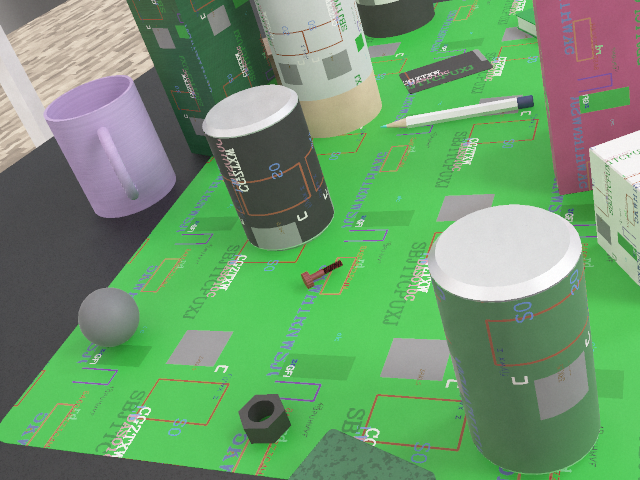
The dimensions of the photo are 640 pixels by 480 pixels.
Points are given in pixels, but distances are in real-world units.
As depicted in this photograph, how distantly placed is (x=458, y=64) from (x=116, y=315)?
17.32 inches

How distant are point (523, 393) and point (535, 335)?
34 mm

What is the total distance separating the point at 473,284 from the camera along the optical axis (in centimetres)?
31.9

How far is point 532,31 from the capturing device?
788 mm

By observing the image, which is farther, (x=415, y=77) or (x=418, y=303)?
(x=415, y=77)

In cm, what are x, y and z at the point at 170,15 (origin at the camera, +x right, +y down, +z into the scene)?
(-13.1, -19.6, 67.3)

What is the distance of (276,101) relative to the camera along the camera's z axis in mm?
558

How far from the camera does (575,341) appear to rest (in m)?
0.335

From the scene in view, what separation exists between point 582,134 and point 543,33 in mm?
80

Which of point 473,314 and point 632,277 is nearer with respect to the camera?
point 473,314

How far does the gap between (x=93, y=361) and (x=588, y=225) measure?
360 millimetres

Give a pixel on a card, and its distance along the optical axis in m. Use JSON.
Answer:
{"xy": [445, 71], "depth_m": 0.778}

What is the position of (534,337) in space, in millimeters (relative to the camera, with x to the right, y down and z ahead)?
(90, 41, 324)

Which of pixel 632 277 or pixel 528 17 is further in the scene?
pixel 528 17

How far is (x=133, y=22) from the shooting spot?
14.495 ft

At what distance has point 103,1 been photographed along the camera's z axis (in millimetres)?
5034

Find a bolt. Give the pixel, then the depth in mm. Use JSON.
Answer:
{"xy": [318, 274], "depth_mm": 550}

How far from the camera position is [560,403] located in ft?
1.143

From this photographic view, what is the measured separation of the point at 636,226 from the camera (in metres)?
0.437
